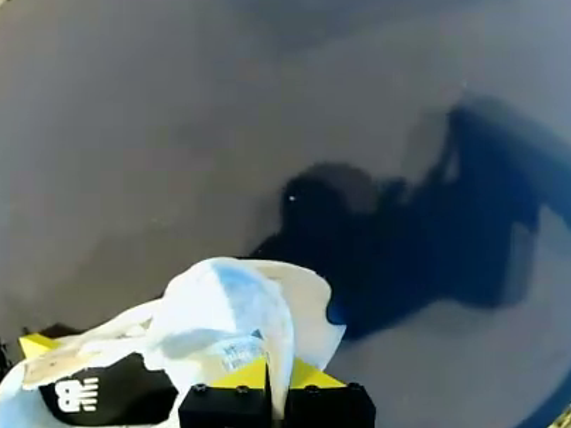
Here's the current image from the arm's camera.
Input: In this picture, how far from the camera is pixel 407,356?
Output: about 20.0 cm
Input: Pixel 140,370 — depth?
Output: about 17.2 cm
Input: depth of pixel 142,205
Output: about 21.1 cm
Input: Checking: how far is pixel 327,273 from my camera right now?
Output: about 20.5 cm
Input: Along the viewing direction, how far away is pixel 417,71?
Output: about 21.2 cm
Input: I'd like the distance from the camera to pixel 498,359.
Output: about 19.7 cm
Input: From where this photo was taken, how far away is pixel 37,199?
Output: about 21.3 cm
